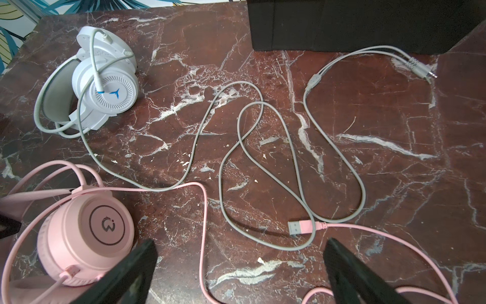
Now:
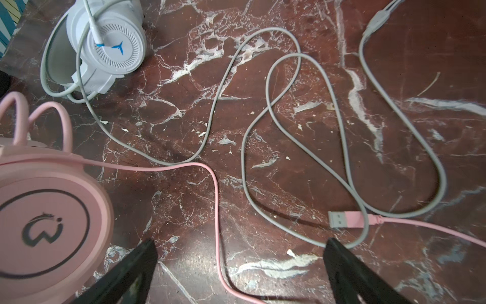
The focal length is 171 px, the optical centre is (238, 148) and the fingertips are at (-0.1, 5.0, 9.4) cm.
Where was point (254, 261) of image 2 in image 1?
[230, 272]
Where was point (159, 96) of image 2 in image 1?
[148, 132]
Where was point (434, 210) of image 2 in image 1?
[360, 215]
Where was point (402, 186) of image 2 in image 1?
[338, 198]
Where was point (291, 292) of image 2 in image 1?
[261, 295]
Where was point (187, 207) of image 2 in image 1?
[171, 228]
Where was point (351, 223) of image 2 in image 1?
[304, 230]
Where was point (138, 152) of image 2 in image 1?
[127, 180]
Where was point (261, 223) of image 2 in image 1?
[236, 237]
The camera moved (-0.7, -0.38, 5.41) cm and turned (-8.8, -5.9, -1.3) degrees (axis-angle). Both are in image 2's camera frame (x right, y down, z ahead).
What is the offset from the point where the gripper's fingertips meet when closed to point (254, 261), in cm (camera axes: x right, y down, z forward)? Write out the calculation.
Match in image 1: (230, 272)
Lens distortion: small, but non-square pixels can throw off triangulation
Depth ~ 19.9 cm
Right of the camera ~ 1.8 cm
Down from the camera ~ 12.3 cm
From the fingertips = (right, down, depth) - fingertips = (1.8, 12.3, 19.9) - (-0.1, 5.0, 9.4) = (1.9, 7.3, 10.5) cm
Between the fingers? no
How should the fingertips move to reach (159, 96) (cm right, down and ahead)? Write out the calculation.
Match in image 1: (148, 132)
Lens distortion: small
Without the rotation = (148, 132) rotated by (8.8, 5.9, 1.3) degrees = (168, 104)
Disparity in x = 168 - 159 = 9 px, too small to triangulate
Depth ~ 28.4 cm
Right of the camera ~ -13.1 cm
Down from the camera ~ -8.0 cm
From the fingertips = (right, down, depth) - fingertips = (-13.1, -8.0, 28.4) - (-0.1, 5.0, 9.4) = (-13.0, -13.0, 19.0) cm
Between the fingers? no
